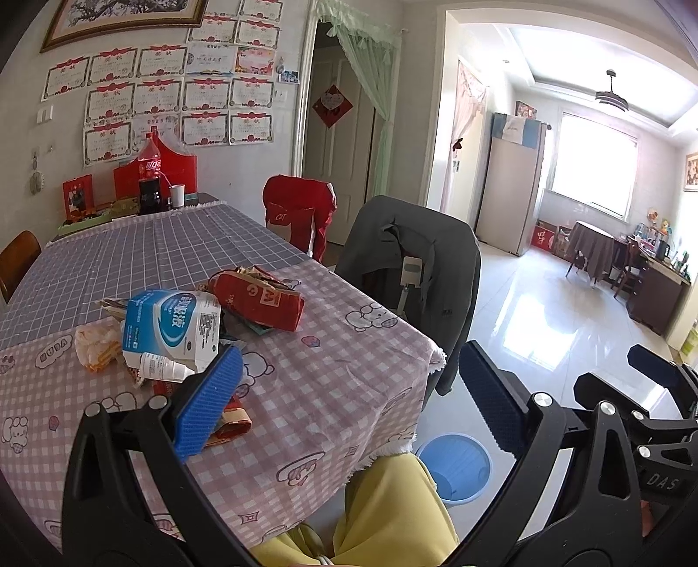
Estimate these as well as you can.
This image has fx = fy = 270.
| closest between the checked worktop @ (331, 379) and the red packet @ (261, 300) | the checked worktop |
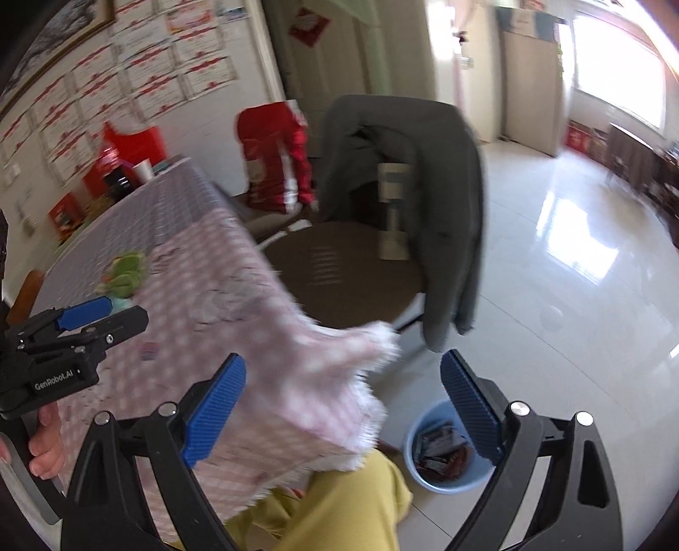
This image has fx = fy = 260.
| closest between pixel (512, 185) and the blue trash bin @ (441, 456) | the blue trash bin @ (441, 456) |
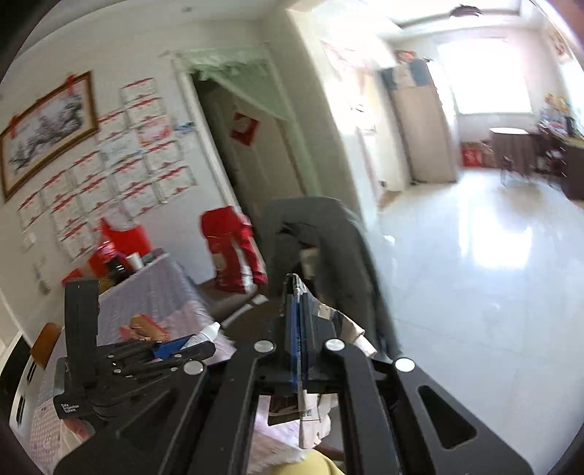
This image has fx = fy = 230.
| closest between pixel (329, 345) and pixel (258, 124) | pixel (329, 345) |
